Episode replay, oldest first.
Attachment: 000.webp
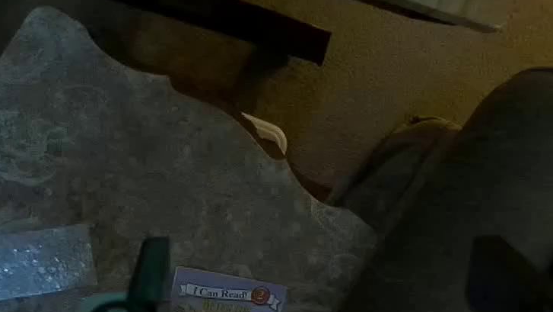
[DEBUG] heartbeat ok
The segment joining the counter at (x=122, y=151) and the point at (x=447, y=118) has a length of 95.9cm.
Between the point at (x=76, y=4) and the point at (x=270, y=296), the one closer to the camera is the point at (x=270, y=296).
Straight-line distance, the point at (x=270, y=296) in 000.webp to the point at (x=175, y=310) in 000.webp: 12.9cm.
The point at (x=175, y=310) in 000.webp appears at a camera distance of 71.1cm.
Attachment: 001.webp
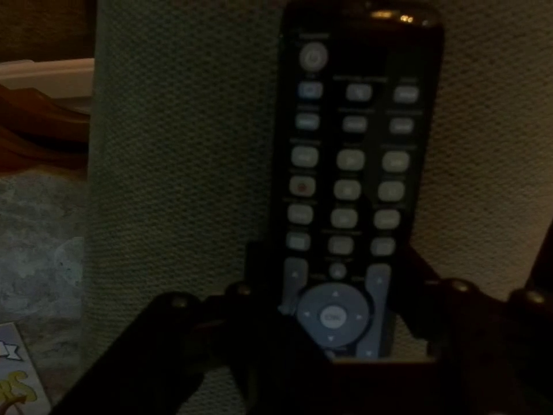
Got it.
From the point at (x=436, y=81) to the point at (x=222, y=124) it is 7.8cm.
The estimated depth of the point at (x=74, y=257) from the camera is 32.4cm.
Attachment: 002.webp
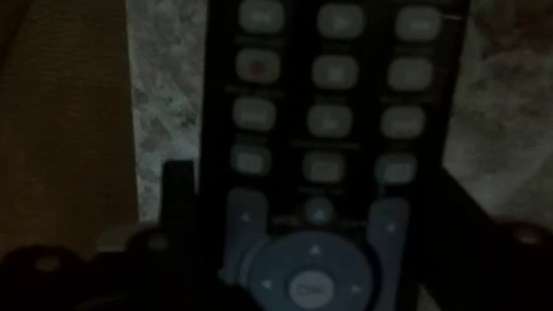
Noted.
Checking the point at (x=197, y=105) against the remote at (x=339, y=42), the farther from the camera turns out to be the point at (x=197, y=105).
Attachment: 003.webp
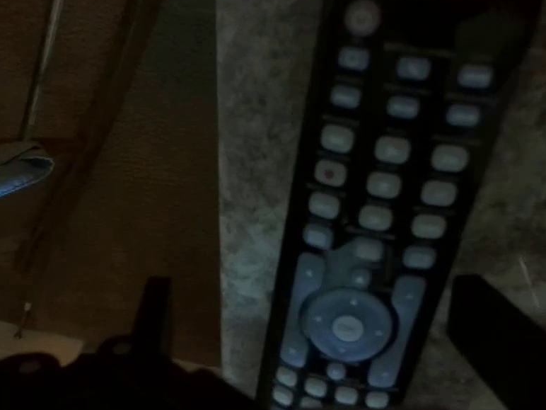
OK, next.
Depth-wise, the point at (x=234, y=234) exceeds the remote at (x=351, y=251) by 4.2cm.
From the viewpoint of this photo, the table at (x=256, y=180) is 17.9cm away.
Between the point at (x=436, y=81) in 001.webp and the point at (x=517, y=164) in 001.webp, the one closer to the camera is the point at (x=436, y=81) in 001.webp.
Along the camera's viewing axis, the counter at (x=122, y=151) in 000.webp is 68.1cm out.
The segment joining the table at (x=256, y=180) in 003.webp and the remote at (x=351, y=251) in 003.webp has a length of 4.7cm.
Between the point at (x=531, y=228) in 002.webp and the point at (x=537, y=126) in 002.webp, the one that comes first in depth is the point at (x=531, y=228) in 002.webp.
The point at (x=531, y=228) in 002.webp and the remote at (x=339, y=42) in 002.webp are 4.7cm apart.
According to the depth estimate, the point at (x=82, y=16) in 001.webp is 78.7cm from the camera.
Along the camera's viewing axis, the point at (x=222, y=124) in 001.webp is 16.5cm out.
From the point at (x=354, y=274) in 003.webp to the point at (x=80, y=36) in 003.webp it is 71.1cm.
